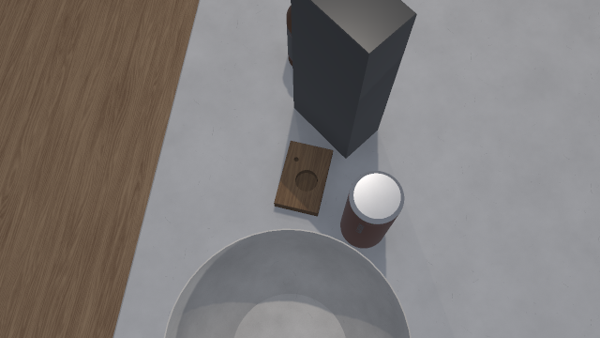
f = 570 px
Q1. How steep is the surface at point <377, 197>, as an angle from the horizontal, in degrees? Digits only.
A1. 0

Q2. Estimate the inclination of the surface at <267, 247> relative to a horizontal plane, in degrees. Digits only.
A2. 74

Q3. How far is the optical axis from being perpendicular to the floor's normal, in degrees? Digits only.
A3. 72

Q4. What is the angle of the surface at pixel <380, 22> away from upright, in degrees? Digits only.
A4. 90

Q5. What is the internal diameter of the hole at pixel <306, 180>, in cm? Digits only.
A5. 3

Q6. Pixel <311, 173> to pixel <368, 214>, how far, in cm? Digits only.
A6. 16

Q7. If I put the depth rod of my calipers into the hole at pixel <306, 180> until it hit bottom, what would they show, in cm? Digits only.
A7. 1

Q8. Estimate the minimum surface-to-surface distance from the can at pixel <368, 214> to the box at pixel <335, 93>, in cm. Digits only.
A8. 6

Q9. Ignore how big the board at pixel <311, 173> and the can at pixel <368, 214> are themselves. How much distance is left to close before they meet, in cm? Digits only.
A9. 3

